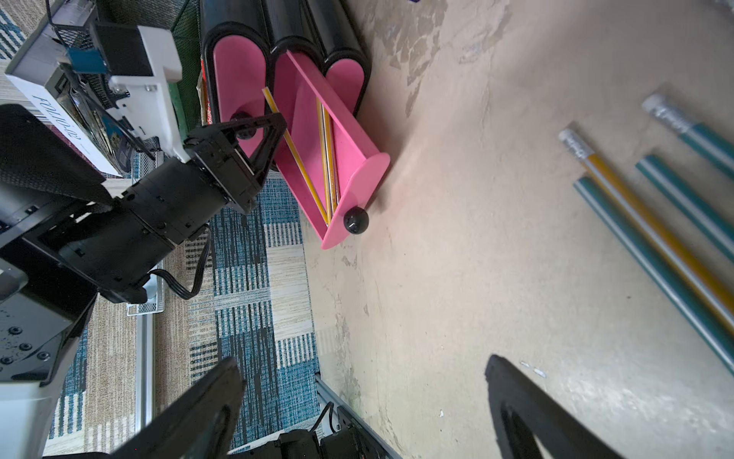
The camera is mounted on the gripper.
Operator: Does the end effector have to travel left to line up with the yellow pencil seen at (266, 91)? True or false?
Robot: True.
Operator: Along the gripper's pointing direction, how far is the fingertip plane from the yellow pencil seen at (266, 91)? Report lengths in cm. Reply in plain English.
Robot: The forward distance from the fingertips along the tool axis to the yellow pencil seen at (266, 91) is 26.0 cm.
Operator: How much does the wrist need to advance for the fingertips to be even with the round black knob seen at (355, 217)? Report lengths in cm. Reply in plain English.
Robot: Along the tool axis, the round black knob seen at (355, 217) sits beyond the tool tip by 21.1 cm.
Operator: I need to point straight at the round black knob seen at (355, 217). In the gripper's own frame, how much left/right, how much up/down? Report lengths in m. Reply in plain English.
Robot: The alignment correction needed for the round black knob seen at (355, 217) in gripper coordinates is 0.010 m left and 0.037 m down.
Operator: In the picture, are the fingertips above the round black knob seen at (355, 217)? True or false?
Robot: False.
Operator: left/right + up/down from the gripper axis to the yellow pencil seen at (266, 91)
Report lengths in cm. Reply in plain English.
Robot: The in-plane displacement from the gripper axis to the yellow pencil seen at (266, 91) amounts to 11.1 cm left and 8.6 cm up.
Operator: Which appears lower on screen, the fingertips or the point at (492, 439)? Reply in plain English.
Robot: The point at (492, 439) is lower in the image.
